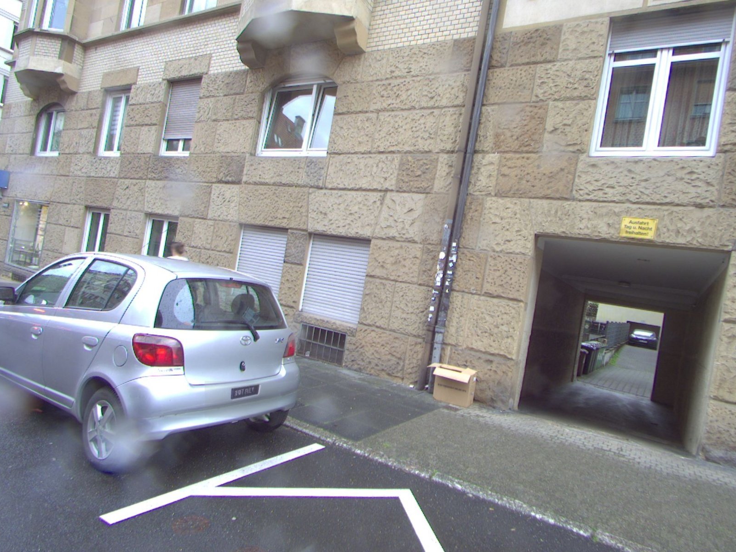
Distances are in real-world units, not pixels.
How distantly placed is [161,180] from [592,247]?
9.52 m

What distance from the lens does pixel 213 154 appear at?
33.4 ft

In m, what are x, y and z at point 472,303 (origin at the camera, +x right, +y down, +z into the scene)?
(1.51, 0.39, 6.45)

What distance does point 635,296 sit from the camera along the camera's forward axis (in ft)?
43.4

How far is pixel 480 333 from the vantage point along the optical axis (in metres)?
6.34

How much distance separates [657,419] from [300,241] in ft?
27.5

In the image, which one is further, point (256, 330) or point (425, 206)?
point (425, 206)

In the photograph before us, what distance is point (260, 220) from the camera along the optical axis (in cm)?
909

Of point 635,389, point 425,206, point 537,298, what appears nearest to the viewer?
point 537,298

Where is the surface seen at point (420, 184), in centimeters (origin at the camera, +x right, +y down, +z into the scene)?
(84, -138, 717)

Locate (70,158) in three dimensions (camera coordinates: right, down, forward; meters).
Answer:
(-8.58, -3.26, 13.77)

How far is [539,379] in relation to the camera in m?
10.0

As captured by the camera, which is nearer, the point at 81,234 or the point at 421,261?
the point at 421,261

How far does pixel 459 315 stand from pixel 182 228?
692 centimetres

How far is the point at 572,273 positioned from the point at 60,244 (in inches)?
552

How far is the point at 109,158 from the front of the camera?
12529 mm

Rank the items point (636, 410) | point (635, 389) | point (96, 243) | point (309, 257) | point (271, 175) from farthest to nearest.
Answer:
point (635, 389) > point (96, 243) > point (636, 410) > point (271, 175) > point (309, 257)

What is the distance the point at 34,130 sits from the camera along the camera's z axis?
1542 cm

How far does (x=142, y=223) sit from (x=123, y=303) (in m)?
8.86

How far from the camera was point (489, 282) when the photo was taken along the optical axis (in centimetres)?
633

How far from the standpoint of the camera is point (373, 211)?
7.59 m

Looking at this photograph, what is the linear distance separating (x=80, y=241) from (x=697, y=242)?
14210 millimetres

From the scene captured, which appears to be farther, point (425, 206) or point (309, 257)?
point (309, 257)
